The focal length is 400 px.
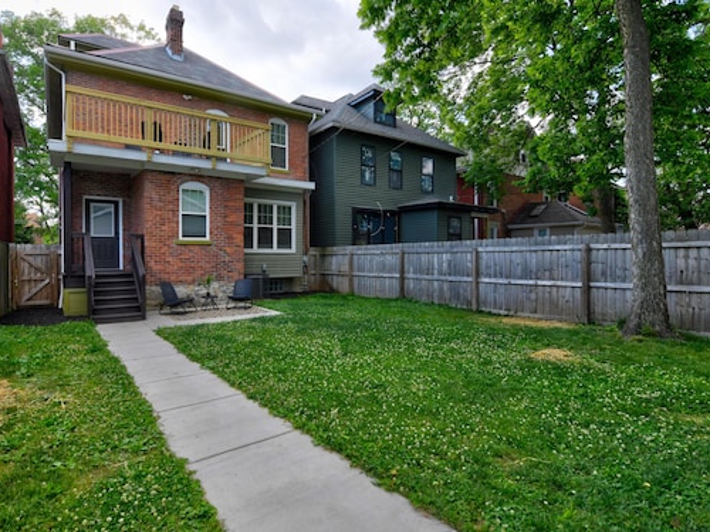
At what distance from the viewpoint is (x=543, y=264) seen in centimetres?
919

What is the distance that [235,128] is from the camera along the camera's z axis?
11.3 m

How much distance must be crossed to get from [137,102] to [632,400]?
36.7 feet

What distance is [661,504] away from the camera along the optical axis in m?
2.29

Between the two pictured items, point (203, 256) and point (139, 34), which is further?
point (139, 34)

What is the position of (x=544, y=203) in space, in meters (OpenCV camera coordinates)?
(11.10, -3.67, 23.78)

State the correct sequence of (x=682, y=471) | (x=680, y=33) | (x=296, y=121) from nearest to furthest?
1. (x=682, y=471)
2. (x=680, y=33)
3. (x=296, y=121)

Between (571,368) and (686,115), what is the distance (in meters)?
8.18

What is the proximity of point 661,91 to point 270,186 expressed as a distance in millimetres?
10954

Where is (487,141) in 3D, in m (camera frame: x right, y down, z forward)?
(5.58, -5.27, 17.00)

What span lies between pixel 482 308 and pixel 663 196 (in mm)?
12194

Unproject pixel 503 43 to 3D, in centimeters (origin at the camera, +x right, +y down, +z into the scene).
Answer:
(415, -626, 1133)

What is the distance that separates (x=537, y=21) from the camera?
9318mm

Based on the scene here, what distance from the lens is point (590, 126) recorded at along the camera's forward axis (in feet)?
36.8

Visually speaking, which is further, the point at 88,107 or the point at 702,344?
the point at 88,107

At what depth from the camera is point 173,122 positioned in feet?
33.4

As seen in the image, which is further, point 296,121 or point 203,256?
point 296,121

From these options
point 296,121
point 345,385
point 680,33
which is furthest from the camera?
point 296,121

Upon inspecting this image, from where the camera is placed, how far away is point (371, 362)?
5.23m

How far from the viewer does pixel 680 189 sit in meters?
16.8

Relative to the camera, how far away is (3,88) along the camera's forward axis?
11.5 m

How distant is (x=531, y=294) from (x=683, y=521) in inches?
301

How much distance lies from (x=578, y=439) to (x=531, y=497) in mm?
1026
